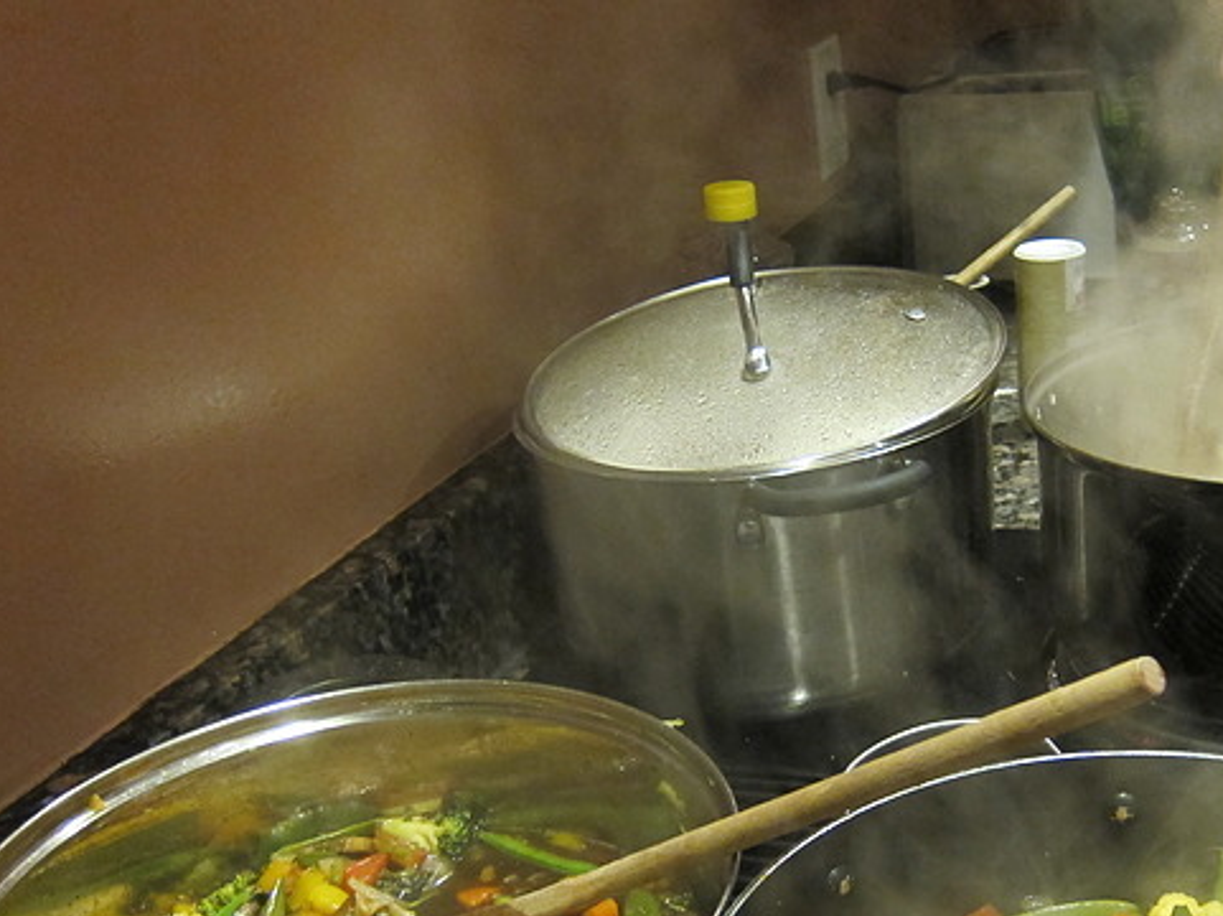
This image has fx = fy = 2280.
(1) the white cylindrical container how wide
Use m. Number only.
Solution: 0.04
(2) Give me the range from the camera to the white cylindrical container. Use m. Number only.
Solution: 1.23
